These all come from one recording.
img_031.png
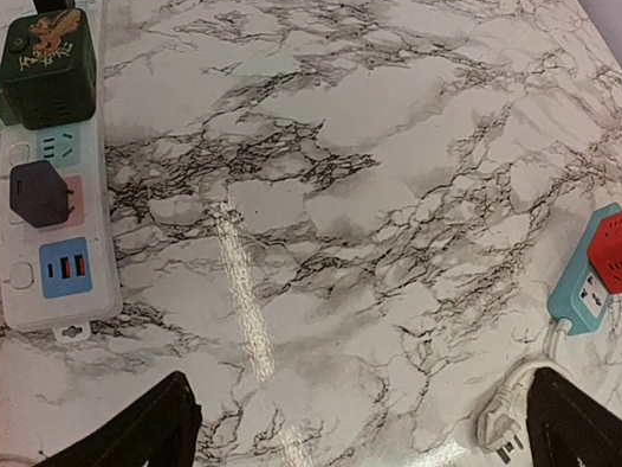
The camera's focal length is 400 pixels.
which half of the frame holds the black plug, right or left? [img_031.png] left
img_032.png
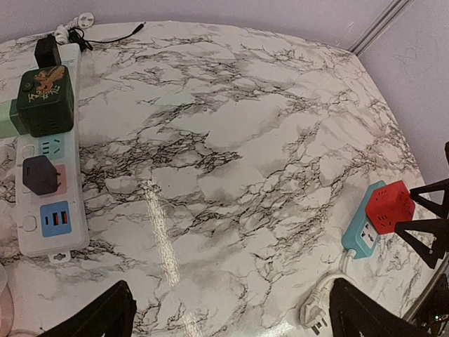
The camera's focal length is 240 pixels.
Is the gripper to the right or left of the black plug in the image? right
